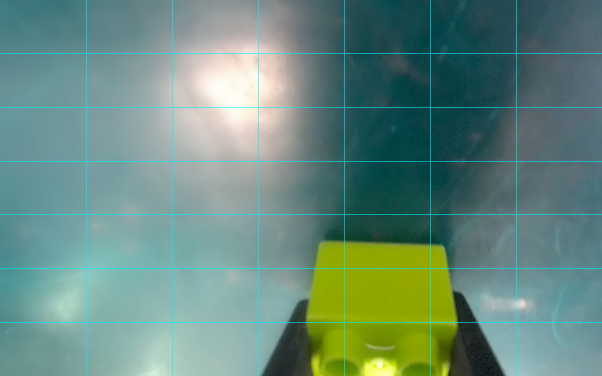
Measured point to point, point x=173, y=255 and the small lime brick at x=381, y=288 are 6.0 cm apart.
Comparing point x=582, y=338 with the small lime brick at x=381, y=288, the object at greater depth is point x=582, y=338.
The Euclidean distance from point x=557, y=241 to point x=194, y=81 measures 9.4 cm.
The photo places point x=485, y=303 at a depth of 10.5 cm.
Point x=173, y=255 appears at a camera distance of 11.3 cm.
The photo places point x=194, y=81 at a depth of 7.7 cm.
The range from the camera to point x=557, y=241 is 8.7 cm.
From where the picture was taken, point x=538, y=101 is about 6.5 cm away.
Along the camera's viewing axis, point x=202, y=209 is 10.0 cm out.
